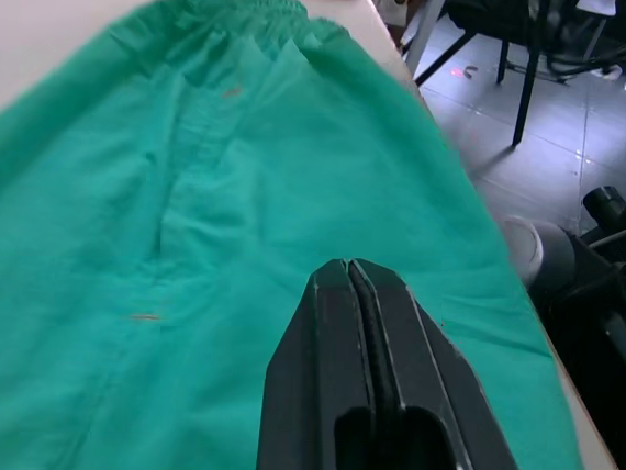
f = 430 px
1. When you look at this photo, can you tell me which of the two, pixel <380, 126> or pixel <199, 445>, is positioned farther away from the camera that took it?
Pixel <380, 126> is deeper.
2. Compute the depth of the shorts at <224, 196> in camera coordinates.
It's roughly 20.3 cm from the lens.
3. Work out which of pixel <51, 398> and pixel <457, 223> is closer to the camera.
I'd say pixel <51, 398>.
